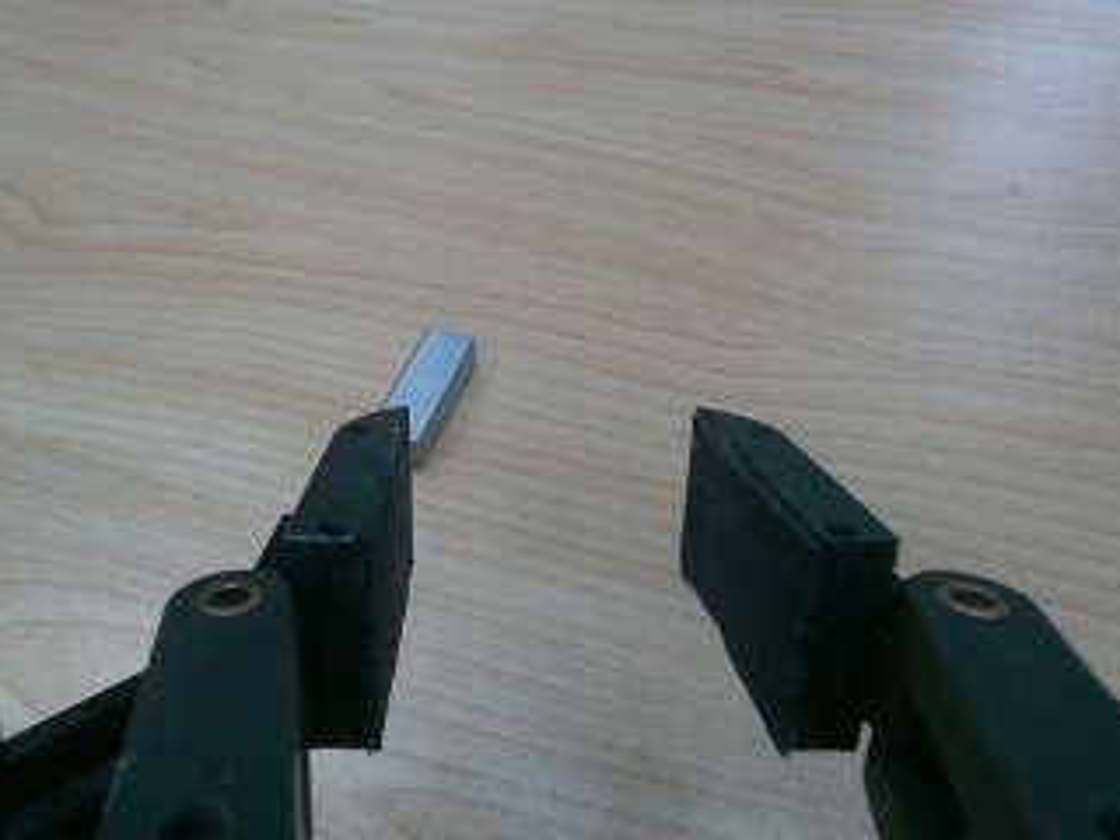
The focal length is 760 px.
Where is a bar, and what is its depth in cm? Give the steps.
Location: (435, 393)
Opposite edges: (400, 378), (452, 406)
Size in the image = √((452 − 400)² + (406 − 378)²) = 59 px
True size ≈ 1.4 cm
Distance = focal length × true size ÷ size in the image = 760 × 1.4 ÷ 59 = 18.0 cm
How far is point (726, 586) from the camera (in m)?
0.090
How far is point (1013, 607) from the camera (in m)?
0.065
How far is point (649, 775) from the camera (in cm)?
13.0
